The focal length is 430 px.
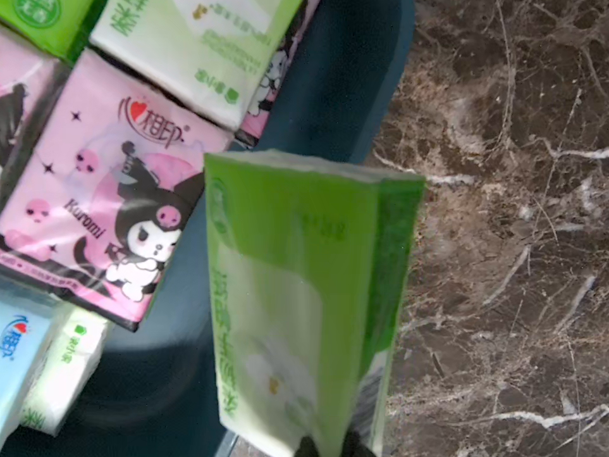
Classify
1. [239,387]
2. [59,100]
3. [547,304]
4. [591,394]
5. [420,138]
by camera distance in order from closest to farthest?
[239,387] < [59,100] < [420,138] < [547,304] < [591,394]

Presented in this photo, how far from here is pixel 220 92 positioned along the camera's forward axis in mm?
143

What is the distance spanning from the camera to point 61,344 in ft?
0.576

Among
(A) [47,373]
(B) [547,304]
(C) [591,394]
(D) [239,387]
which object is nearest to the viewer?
(D) [239,387]

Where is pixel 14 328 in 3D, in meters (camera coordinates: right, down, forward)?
(-0.097, 0.031, 0.148)

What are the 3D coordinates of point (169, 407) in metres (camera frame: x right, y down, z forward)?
(-0.065, 0.080, 0.212)

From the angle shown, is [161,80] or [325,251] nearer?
[325,251]

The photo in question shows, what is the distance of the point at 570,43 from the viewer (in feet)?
0.765

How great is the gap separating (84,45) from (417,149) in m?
0.158

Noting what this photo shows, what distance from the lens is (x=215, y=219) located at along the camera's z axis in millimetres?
102

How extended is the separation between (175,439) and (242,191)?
143mm

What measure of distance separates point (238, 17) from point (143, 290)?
0.092 meters

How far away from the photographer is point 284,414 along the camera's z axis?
0.094m

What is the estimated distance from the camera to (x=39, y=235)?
14.1 centimetres

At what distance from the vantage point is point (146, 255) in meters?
0.147

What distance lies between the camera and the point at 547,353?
26.8 centimetres

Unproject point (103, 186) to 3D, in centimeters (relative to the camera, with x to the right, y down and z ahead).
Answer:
(-6.5, -1.3, 14.1)

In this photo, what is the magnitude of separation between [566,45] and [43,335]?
0.284m

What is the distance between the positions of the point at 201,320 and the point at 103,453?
66 mm

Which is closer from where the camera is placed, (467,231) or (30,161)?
(30,161)

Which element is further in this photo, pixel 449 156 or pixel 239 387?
pixel 449 156

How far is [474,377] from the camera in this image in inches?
10.21
